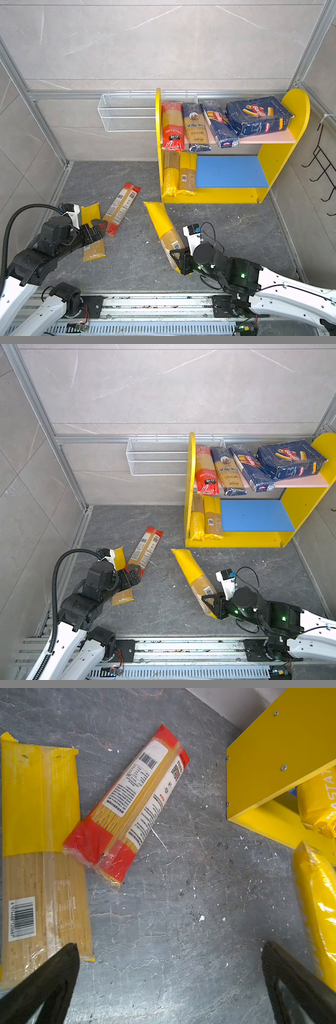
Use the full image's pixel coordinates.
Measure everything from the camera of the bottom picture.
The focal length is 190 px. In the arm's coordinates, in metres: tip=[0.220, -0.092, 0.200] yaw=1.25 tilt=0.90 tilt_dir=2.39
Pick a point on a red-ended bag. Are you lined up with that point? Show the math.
Red-ended bag: pixel (133, 804)
Where the gripper would land, going straight down: (103, 931)
Gap right in the picture ≈ 0.022 m
Gap up in the picture ≈ 0.173 m
Picture right, in the arm's axes = (cos(yaw), sin(yaw)) = (cos(1.25), sin(1.25)) = (0.315, 0.949)
Picture up, in the arm's axes = (-sin(yaw), cos(yaw)) = (-0.949, 0.315)
Move = gap right × picture right + gap up × picture up = 0.022 × (0.315, 0.949) + 0.173 × (-0.949, 0.315) = (-0.157, 0.075) m
New position = tip + move = (0.220, -0.092) + (-0.157, 0.075) = (0.063, -0.017) m
Length of the move = √((-0.157)² + 0.075²) = 0.174 m
Lined up (within 0.02 m)? 0.174 ≥ 0.02, so no
